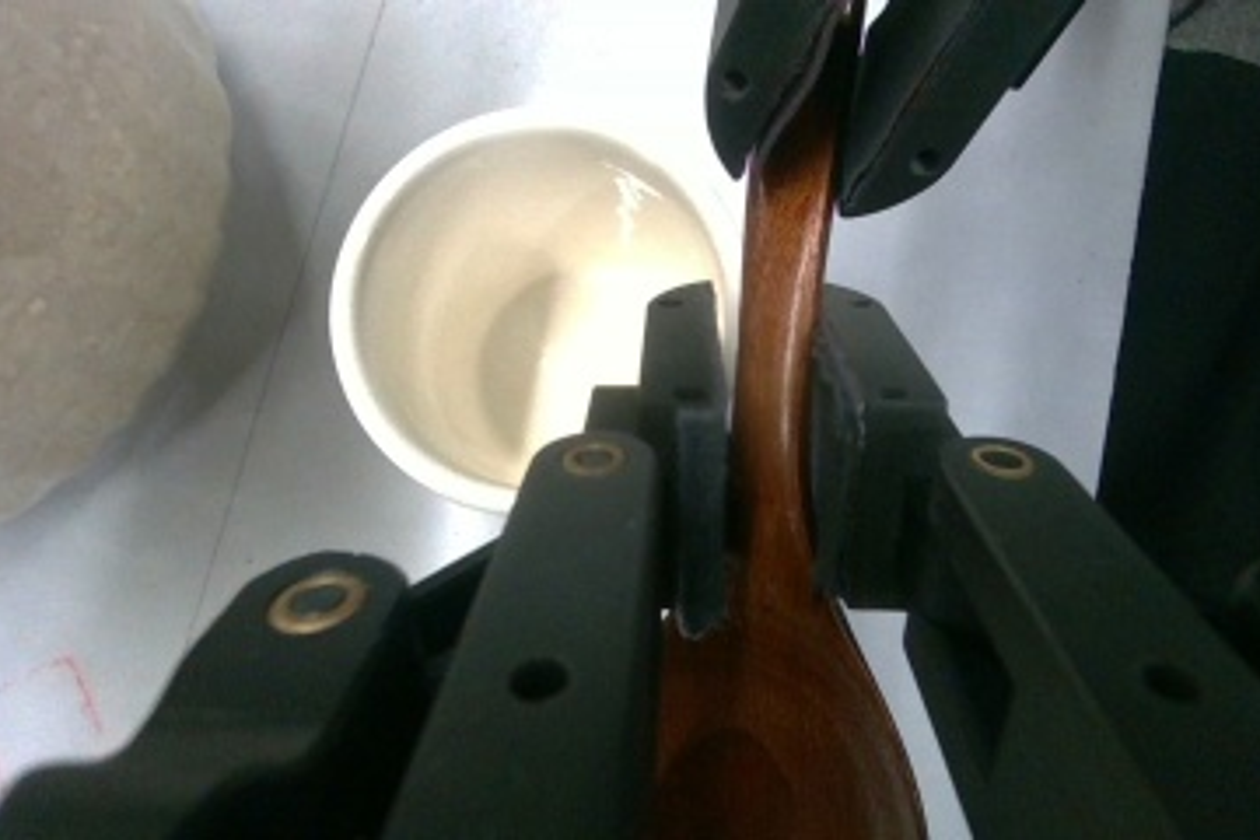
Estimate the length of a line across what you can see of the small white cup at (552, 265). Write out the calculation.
Physical size ≈ 6.3 cm
Opposite edges: (351, 404), (698, 166)
Apparent size = √((698 − 351)² + (404 − 166)²) = 421 px
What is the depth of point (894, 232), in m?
0.19
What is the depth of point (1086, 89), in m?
0.20
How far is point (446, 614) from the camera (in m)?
0.08
